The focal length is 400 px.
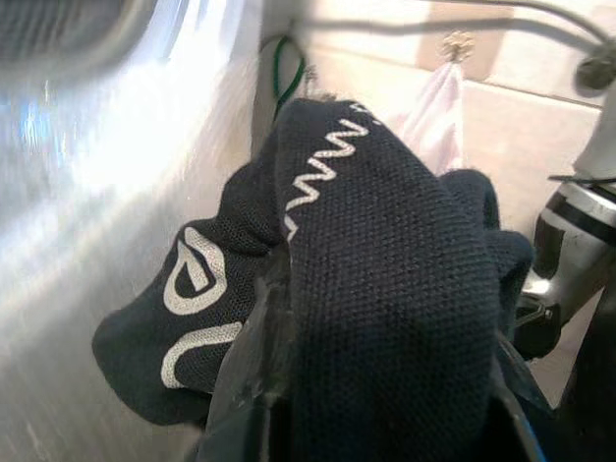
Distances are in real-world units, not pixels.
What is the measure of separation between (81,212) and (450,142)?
358mm

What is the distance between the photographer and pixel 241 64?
341 millimetres

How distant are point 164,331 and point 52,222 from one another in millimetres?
130

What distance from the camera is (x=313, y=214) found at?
0.064 m

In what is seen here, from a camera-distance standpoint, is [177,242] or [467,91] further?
[467,91]

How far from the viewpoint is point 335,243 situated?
0.061m

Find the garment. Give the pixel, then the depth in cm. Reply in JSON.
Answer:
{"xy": [388, 280], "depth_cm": 5.8}

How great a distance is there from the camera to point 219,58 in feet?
0.999

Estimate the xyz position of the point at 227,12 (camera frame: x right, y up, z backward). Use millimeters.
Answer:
(-61, 166, -301)

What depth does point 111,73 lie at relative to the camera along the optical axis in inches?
9.47

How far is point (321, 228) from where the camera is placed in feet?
0.206

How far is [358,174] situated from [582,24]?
0.402 meters

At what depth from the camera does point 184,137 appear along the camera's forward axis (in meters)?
0.285

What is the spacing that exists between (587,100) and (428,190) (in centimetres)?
41.7

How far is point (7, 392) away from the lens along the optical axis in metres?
0.185

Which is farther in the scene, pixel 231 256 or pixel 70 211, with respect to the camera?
pixel 70 211

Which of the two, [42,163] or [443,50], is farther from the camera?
[443,50]

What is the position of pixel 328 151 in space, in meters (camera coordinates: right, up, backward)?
(0.004, 0.014, -0.071)
